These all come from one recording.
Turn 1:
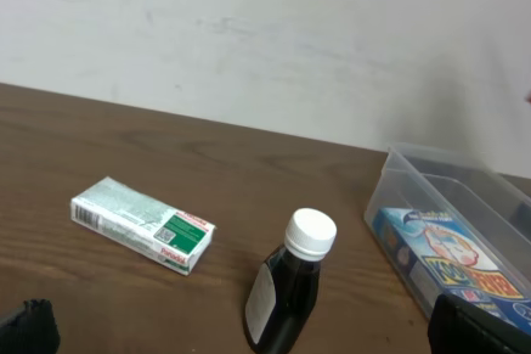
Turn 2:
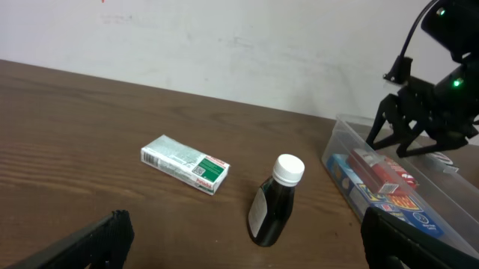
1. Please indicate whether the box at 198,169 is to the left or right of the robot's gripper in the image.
left
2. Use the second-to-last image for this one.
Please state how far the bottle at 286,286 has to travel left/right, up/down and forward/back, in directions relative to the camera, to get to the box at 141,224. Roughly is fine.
11 cm left; 3 cm up; 8 cm forward
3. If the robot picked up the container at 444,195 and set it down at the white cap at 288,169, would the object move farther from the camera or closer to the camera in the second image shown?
closer
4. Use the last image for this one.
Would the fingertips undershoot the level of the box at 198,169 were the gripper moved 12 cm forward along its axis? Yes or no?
yes
